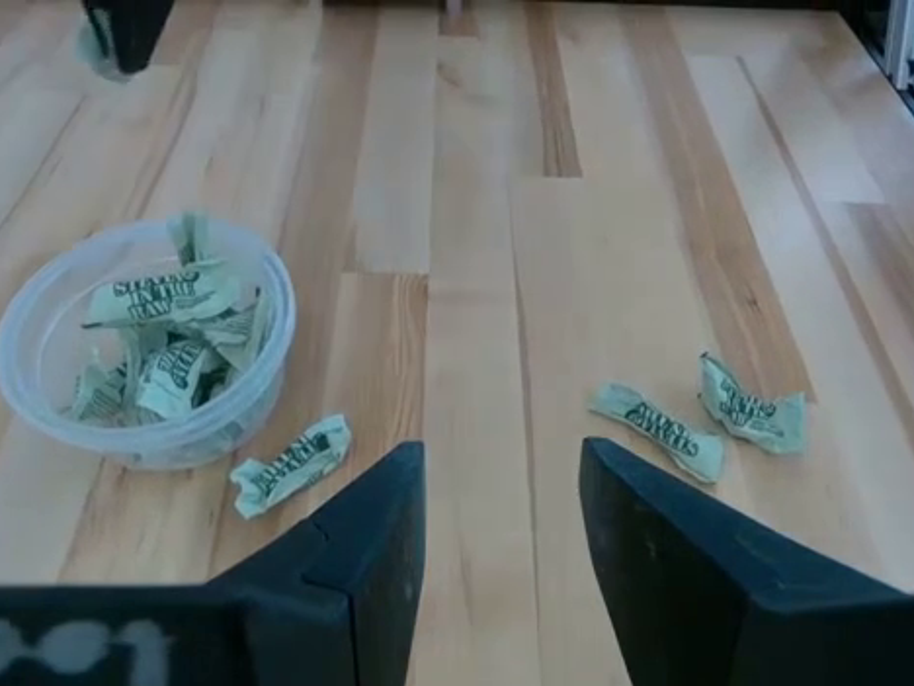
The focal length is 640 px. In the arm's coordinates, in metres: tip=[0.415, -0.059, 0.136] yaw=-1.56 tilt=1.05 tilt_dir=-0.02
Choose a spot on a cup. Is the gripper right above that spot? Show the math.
Cup: at (145, 341)
Where the gripper would land: (464, 676)
Gap right in the image ≈ -0.126 m
Gap up in the image ≈ 0.107 m
Image right, in the arm's axes = (cos(yaw), sin(yaw)) = (cos(-1.56), sin(-1.56)) = (0.011, -1.000)
Image up, in the arm's axes = (-sin(yaw), cos(yaw)) = (1.000, 0.011)
Move = gap right × image right + gap up × image up = -0.126 × (0.011, -1.000) + 0.107 × (1.000, 0.011) = (0.106, 0.127) m
New position = tip + move = (0.415, -0.059) + (0.106, 0.127) = (0.521, 0.068) m
Distance to move = √(0.106² + 0.127²) = 0.165 m
Lined up (within 0.02 m)? 0.165 ≥ 0.02, so no
